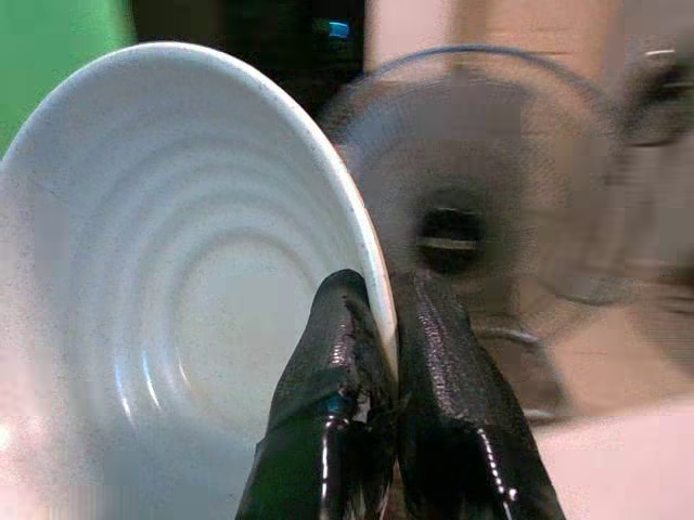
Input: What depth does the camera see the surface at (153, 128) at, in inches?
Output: About 5.0 inches.
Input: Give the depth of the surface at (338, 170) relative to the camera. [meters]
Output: About 0.078 meters.
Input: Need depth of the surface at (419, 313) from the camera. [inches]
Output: About 2.9 inches.
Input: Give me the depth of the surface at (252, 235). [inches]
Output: About 5.3 inches.
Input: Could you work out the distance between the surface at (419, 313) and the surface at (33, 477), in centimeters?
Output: About 14.5 centimeters.
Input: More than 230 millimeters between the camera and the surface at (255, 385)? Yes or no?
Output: No.
